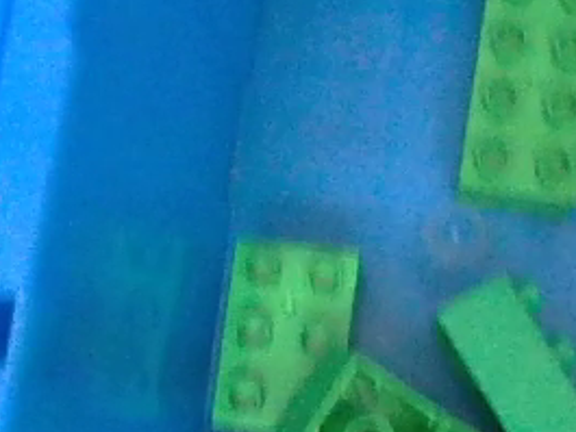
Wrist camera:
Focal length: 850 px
**Need the farther of the spot at (487, 183) and the spot at (566, 424) from the camera. Return JSON.**
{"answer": "spot at (487, 183)"}

**Is the camera more than 10 in away from the spot at (168, 315)? Return JSON.**
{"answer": false}

**How much depth separates the spot at (20, 153) from the spot at (361, 11)? (Unit: inches) A rough figure will do. Return JSON.**
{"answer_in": 5}

**From where the camera stands, is the spot at (144, 20) or the spot at (464, 198) closer? Return JSON.**
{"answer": "spot at (144, 20)"}

